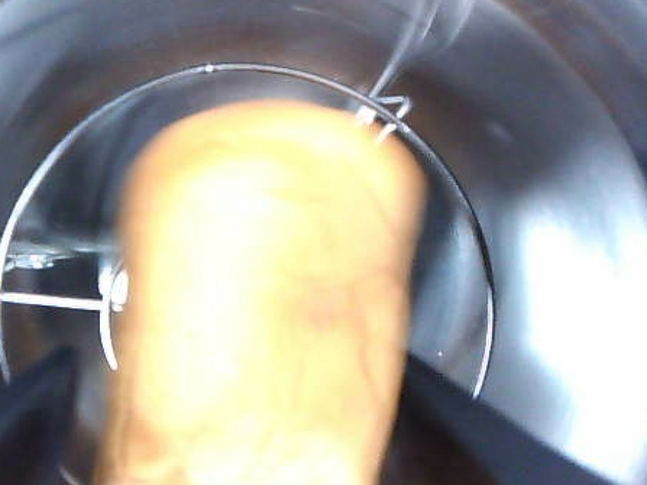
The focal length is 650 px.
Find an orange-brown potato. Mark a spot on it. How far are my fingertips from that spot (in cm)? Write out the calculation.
Where the fingertips would meet: at (232, 365), depth: about 12.3 cm
Orange-brown potato: at (259, 327), depth: about 9.1 cm
Ahead = object depth - fingertip depth = 9.1 - 12.3 = -3.2 cm
Right of the fingertips: about 0.4 cm
Down from the fingertips: about -1.3 cm
Straight-line distance = sqrt(ahead^2 + right^2 + down^2) = sqrt((-3.2)^2 + 0.4^2 + (-1.3)^2) = 3.5 cm
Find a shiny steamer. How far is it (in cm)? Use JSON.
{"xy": [563, 154], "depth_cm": 12.9}
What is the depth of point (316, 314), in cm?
9.3
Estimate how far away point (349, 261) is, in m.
0.097
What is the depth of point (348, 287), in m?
0.096
